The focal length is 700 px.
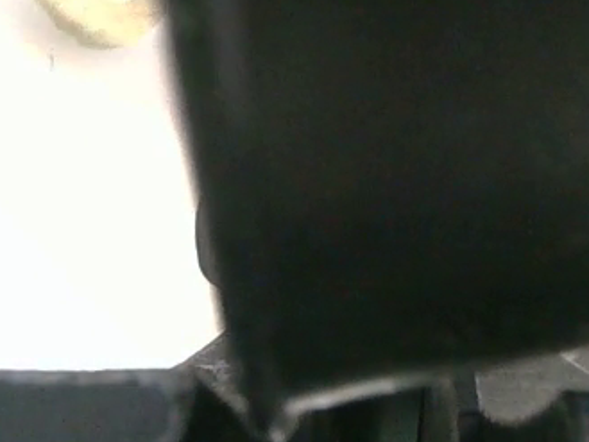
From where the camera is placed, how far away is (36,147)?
20.6 cm

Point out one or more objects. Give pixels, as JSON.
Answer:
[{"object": "black scoop", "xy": [525, 33]}]

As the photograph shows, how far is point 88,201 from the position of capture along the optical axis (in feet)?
0.71

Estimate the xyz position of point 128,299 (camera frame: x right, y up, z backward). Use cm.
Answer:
(-5.1, -2.4, -23.0)

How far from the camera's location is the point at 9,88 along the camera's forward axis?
19.8 centimetres

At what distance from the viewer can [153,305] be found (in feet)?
0.76

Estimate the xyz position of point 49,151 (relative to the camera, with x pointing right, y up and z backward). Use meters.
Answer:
(-0.069, 0.020, -0.207)

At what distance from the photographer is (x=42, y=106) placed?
0.20 m

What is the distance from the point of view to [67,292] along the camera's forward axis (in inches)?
8.84

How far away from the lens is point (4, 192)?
20.9 centimetres

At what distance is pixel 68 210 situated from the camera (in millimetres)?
215

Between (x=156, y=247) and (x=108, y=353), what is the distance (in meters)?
0.04
